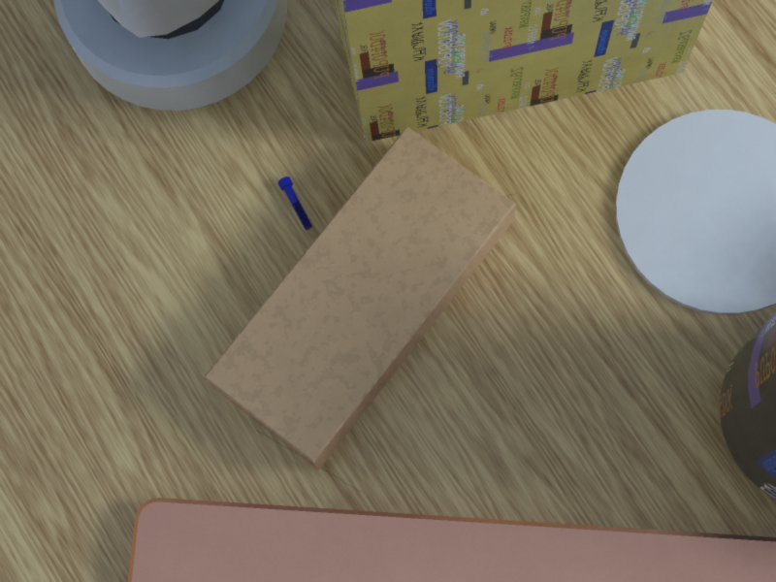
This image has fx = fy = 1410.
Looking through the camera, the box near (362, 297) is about 23.6 inches away.
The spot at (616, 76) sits 24.9 inches from the camera.
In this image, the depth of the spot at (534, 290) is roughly 24.6 inches.
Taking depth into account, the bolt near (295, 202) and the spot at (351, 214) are 1.4 inches apart.
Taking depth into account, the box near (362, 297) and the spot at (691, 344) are 5.7 inches apart.
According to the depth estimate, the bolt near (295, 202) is 25.0 inches from the camera.
